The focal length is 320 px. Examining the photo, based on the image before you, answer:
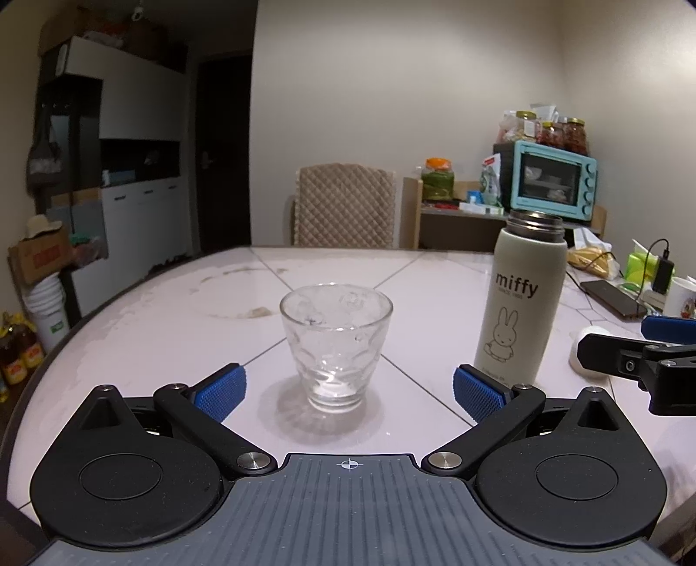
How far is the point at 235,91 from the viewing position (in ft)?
8.537

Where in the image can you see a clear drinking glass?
(335, 346)

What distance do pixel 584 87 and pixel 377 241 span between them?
4.319ft

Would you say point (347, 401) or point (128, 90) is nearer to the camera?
point (347, 401)

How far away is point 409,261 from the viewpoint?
681mm

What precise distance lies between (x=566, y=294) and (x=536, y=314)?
39.2 centimetres

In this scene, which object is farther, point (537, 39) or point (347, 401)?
point (537, 39)

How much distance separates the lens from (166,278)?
0.544 metres

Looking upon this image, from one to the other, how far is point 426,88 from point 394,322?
4.355ft

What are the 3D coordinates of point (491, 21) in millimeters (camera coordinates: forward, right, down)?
(1147, 708, -1324)

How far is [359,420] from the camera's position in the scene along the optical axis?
0.831ft

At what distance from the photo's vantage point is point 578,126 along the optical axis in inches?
42.29

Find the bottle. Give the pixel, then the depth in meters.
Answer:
(522, 296), 0.234 meters

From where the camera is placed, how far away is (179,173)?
2.751 metres

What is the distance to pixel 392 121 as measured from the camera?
136.1cm

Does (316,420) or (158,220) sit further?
(158,220)

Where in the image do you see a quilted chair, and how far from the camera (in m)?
[344,205], 1.344 m

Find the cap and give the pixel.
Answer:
(575, 361)

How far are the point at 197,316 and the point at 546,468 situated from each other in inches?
17.33

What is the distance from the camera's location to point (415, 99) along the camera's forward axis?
1.320 metres

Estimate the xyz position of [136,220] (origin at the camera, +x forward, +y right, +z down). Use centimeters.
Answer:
(212.3, -166.0, -48.5)
